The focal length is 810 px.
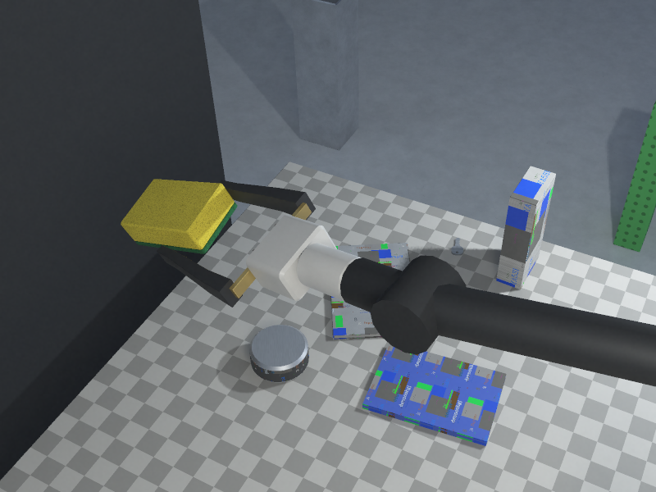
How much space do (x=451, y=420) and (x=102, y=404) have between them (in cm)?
48.5

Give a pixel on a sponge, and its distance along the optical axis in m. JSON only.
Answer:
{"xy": [179, 215], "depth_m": 0.863}

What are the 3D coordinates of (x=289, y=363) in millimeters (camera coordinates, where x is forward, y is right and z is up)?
(1142, -54, -165)

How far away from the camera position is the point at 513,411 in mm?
1116

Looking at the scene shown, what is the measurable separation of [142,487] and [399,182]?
2059 mm

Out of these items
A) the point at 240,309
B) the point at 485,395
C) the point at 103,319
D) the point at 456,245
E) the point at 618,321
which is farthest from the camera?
the point at 103,319

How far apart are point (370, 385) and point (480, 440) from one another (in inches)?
6.82

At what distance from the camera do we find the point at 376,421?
1.11 meters

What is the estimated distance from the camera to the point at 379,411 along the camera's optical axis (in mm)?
1115

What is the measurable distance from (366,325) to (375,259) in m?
0.14

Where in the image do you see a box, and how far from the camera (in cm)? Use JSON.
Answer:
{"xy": [525, 226], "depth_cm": 119.3}

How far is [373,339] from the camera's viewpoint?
1215mm

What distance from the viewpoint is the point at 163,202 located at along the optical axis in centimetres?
89.2

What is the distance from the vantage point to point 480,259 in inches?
52.38

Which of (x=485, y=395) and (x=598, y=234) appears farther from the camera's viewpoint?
(x=598, y=234)

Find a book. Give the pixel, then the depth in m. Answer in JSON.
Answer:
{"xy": [436, 394], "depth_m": 1.128}

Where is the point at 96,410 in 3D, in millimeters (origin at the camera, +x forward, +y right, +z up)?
(1137, -324, -230)

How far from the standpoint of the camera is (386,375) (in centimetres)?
115.4

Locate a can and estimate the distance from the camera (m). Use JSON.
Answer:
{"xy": [279, 353], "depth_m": 1.156}

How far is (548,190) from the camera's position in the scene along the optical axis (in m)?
1.20

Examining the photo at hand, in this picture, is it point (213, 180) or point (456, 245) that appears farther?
point (213, 180)
